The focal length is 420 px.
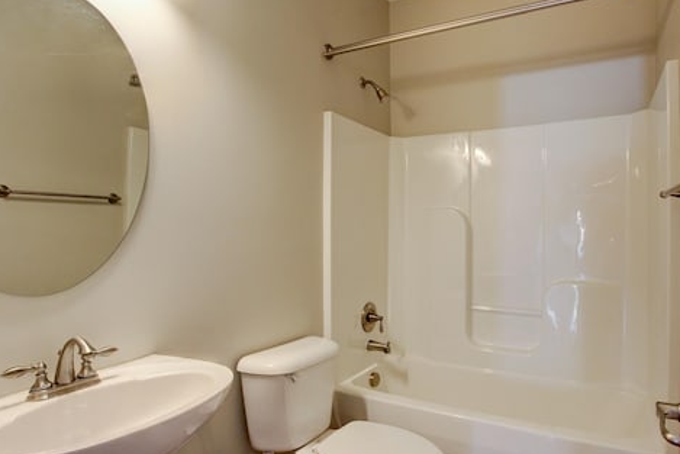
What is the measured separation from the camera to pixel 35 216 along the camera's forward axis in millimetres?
1122

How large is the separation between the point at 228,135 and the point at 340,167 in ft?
2.37

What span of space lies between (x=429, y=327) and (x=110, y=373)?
1.85 metres

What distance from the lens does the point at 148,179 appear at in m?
1.36

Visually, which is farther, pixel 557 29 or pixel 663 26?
pixel 557 29

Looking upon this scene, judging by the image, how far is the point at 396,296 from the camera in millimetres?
2678

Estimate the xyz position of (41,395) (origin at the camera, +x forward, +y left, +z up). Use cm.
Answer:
(105, 71, -40)

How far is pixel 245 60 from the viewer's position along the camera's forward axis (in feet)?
5.59

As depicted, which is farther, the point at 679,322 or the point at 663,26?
the point at 663,26

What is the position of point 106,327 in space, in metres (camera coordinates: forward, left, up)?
(1.24, 0.66, -0.28)

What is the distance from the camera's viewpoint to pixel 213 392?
109 centimetres

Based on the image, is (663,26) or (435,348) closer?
(663,26)

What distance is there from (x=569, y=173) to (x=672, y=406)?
1774mm

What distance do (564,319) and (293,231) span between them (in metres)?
1.54

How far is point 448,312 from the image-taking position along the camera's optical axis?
254cm

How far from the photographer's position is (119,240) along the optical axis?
4.19 ft

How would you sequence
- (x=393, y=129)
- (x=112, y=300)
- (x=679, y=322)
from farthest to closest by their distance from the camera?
(x=393, y=129) → (x=679, y=322) → (x=112, y=300)

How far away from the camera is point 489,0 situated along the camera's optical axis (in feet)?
8.21

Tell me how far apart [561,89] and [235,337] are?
7.00 ft

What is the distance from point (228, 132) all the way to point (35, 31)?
0.63m

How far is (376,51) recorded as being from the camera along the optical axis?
8.66 feet

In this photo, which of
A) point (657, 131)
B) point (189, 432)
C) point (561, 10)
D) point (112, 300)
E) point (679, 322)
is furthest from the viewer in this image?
point (561, 10)

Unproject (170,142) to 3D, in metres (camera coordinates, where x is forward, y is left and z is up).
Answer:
(1.42, 0.55, 0.28)
